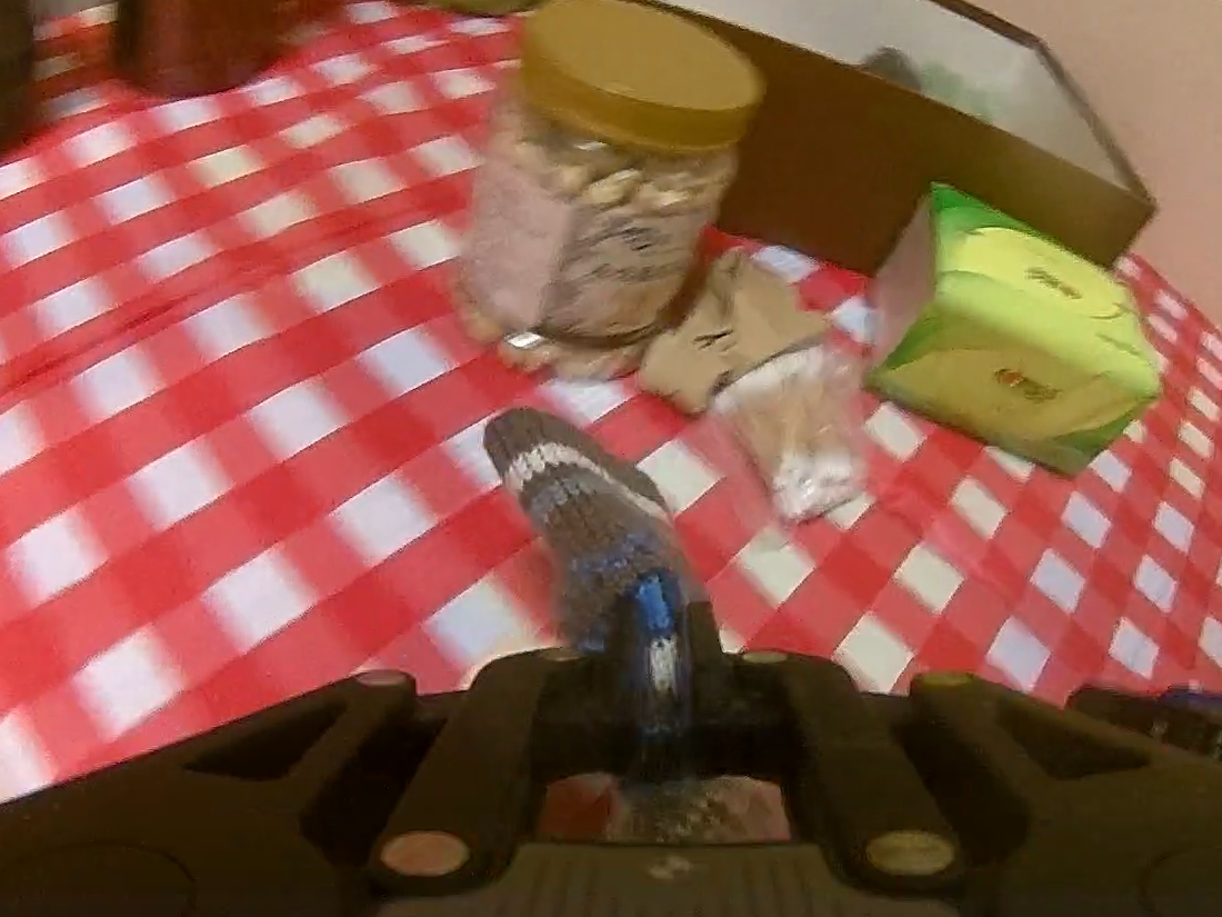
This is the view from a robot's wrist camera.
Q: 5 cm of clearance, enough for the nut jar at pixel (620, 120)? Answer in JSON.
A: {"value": false}
